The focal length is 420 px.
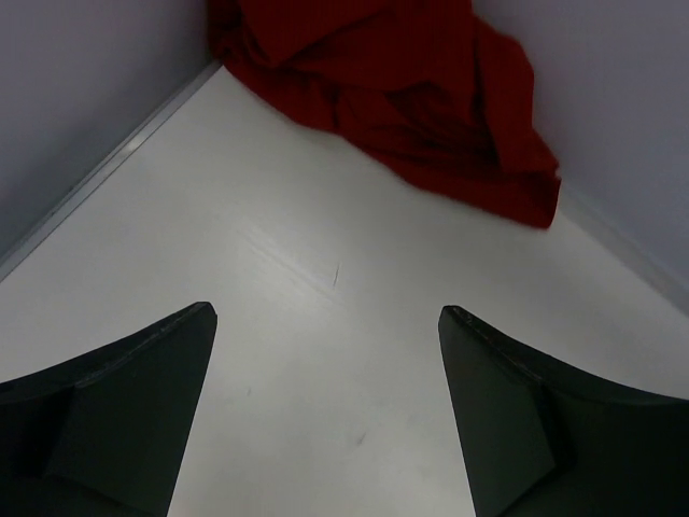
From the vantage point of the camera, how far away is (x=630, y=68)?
11.88 inches

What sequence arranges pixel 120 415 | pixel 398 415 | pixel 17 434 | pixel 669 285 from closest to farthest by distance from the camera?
1. pixel 17 434
2. pixel 120 415
3. pixel 398 415
4. pixel 669 285

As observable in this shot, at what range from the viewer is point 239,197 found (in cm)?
35.0

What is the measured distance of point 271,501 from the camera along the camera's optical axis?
313mm

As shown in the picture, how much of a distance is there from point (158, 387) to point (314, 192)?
276 millimetres

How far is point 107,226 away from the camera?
1.070 feet

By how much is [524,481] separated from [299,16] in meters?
0.32

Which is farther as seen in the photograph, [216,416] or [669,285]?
[669,285]

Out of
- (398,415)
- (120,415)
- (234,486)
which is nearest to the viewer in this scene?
(120,415)

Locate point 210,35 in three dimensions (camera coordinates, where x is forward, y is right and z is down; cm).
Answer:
(37.3, -11.6, -20.6)

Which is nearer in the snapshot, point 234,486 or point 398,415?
point 234,486

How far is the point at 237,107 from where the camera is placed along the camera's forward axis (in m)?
0.36

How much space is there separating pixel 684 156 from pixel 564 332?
17.1 cm

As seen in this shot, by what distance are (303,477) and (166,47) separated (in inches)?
14.40

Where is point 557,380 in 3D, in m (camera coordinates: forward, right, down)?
(0.076, 0.039, 0.021)

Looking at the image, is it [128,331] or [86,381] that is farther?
[128,331]

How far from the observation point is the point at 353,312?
1.150ft

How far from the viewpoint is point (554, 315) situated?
15.18 inches

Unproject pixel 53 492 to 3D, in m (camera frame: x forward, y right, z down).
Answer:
(0.068, -0.047, 0.037)

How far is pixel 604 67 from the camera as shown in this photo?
0.31m

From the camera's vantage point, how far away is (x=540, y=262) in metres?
0.39

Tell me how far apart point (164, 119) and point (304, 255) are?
0.542ft

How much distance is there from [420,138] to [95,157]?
10.81 inches
